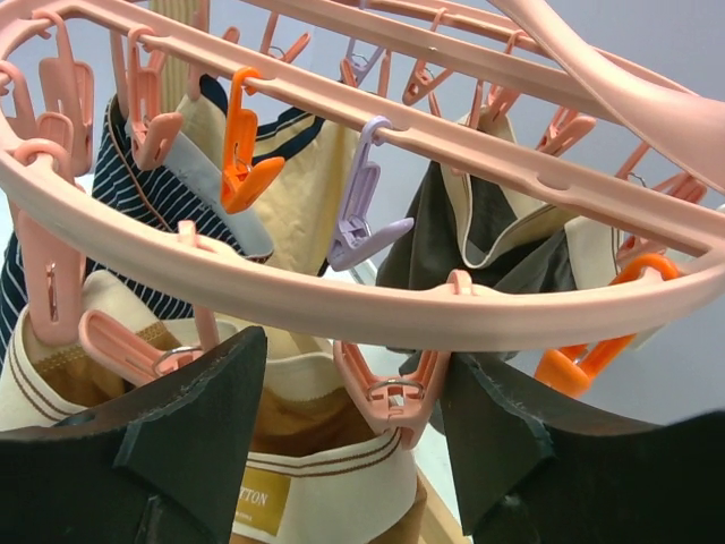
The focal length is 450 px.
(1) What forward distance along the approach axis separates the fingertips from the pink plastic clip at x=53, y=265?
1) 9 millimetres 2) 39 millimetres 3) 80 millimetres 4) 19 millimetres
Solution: 4
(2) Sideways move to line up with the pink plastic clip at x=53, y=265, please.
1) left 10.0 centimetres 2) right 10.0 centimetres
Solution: 1
